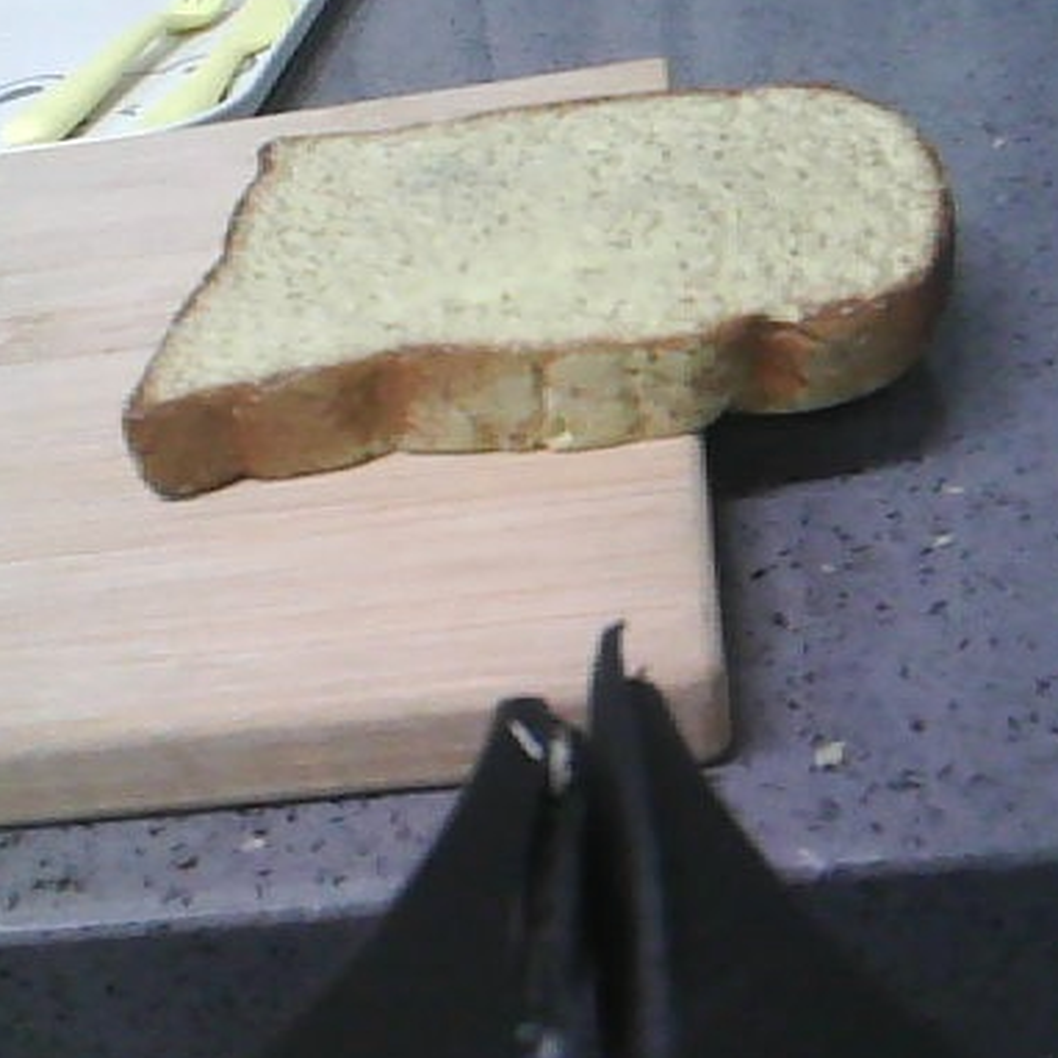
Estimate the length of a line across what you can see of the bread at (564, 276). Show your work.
Physical size ≈ 13.9 cm
Endpoints: (177, 322), (950, 231)
Size in the image = √((950 − 177)² + (322 − 231)²) = 778 px
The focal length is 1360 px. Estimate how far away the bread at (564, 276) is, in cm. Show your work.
Distance = focal length × physical size ÷ size in the image = 1360 × 13.9 ÷ 778 = 24.3 cm
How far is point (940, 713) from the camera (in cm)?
18.8
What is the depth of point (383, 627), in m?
0.197
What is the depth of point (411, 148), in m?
0.309
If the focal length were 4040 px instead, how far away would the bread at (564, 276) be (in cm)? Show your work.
Distance = focal length × physical size ÷ size in the image = 4040 × 13.9 ÷ 778 = 72.2 cm
